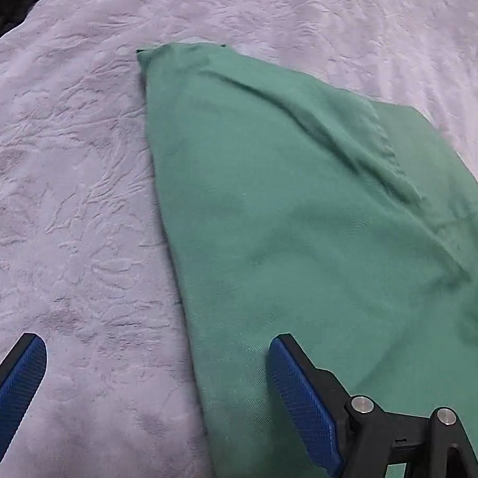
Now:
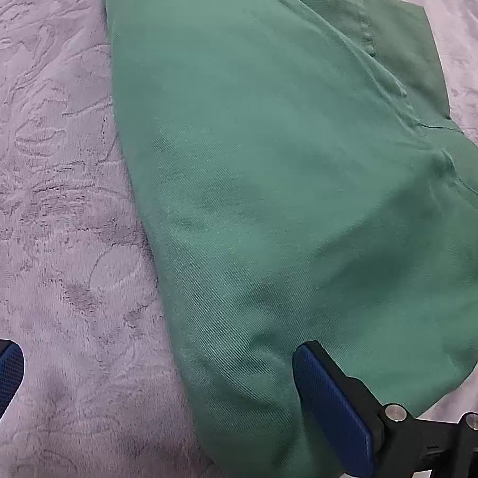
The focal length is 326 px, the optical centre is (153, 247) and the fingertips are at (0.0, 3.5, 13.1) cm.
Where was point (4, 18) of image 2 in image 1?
[71, 105]
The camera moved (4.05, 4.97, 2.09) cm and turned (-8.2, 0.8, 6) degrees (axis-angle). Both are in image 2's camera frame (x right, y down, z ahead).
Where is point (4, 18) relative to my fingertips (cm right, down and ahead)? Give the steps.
Same point in image 1: (71, 105)
Lens distortion: too large to triangulate
Estimated depth ≈ 19.7 cm
Right of the camera ≈ -12.2 cm
Down from the camera ≈ -18.8 cm
Offset = (right, down, depth) − fingertips = (-12.2, -18.8, 19.7) − (0.0, 3.5, 13.1) = (-12.2, -22.3, 6.6) cm
Would the fingertips close on that exact spot? no
